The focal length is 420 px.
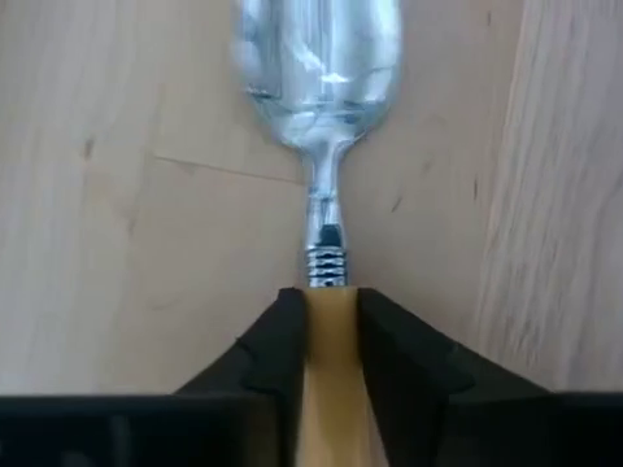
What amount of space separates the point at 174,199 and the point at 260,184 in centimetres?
2.4

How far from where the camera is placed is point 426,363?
0.220 feet

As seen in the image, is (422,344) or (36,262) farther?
(36,262)

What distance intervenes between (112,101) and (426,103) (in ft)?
0.279

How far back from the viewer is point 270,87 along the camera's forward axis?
4.06 inches

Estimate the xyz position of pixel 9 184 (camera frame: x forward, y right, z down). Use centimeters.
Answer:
(11.6, -8.6, -1.4)

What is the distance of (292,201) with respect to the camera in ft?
0.355

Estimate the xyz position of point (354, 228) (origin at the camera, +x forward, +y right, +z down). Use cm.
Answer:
(10.6, 1.1, -0.1)

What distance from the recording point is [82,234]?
11.3 centimetres

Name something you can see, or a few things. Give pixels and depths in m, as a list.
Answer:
- spoon [318,78]: 0.102 m

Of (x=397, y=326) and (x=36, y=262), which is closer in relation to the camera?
(x=397, y=326)

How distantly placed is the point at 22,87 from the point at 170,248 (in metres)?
0.066

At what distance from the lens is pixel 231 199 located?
0.110m

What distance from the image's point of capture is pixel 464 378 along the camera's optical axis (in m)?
0.062

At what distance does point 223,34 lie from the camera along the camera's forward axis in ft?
0.372

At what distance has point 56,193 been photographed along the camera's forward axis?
0.115 metres

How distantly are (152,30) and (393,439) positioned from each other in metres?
0.119
